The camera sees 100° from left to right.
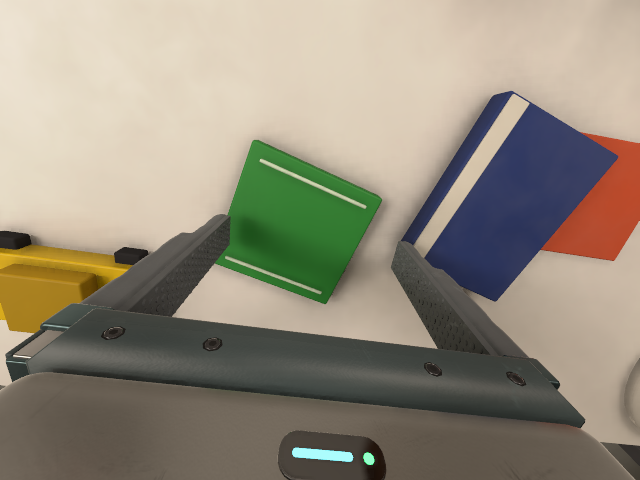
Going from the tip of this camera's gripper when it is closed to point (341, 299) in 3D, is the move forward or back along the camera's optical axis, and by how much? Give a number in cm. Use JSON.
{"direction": "forward", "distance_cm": 5.6}

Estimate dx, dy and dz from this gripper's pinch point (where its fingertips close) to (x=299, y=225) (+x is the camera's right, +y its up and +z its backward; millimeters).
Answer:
(-12, 14, -12)

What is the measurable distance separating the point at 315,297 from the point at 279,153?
12.9 cm

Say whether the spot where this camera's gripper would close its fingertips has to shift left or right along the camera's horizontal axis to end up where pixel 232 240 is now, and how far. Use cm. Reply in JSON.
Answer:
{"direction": "left", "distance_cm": 6.9}

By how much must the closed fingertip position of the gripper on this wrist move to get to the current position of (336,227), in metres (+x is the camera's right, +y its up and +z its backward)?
(0.018, 0.012, -0.013)

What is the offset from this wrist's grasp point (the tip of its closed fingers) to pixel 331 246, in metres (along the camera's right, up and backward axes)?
(0.014, -0.003, -0.019)

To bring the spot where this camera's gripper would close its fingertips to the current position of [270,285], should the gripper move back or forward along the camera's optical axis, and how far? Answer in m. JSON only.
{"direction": "forward", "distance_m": 0.049}

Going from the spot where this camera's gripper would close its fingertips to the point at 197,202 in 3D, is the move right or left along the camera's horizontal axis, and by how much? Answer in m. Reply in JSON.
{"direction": "left", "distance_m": 0.099}

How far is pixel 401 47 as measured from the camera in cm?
18.9

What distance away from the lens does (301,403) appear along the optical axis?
0.184 feet

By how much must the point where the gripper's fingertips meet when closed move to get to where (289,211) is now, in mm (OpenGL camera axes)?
(-20, 25, -7)

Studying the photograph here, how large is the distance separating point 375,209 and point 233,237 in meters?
0.119

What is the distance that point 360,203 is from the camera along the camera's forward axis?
0.212m

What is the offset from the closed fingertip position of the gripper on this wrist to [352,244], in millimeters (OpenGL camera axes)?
(32, -2, -19)

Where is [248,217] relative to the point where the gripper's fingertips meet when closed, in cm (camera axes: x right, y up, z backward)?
(-5.3, 2.0, -0.8)

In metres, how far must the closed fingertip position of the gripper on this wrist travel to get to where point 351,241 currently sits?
0.036

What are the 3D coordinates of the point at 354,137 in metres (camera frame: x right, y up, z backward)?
(0.027, 0.081, -0.210)

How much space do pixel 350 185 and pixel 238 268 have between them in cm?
11.9

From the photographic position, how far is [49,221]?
23.0cm

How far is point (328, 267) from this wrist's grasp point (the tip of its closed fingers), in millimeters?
36
